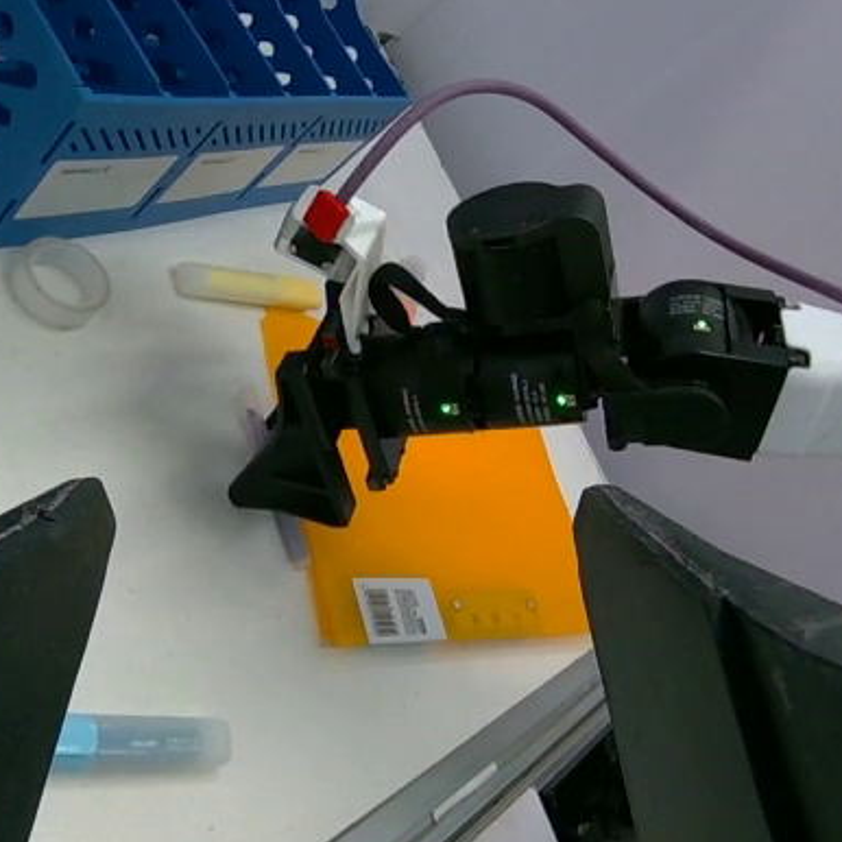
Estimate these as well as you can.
Which way is the blue pen seen at (97, 742) from the fingertips, left or right, and how far? Reply in plain English.
=> Relative to the jaws, the side-to-side position of the blue pen seen at (97, 742) is 0.113 m left.
Compute the distance along the gripper's forward axis from the finger tips to the blue pen seen at (97, 742). Reply in plain English.
=> Moving straight along its axis, the tool tip reaches the level of the blue pen seen at (97, 742) after 0.037 m.
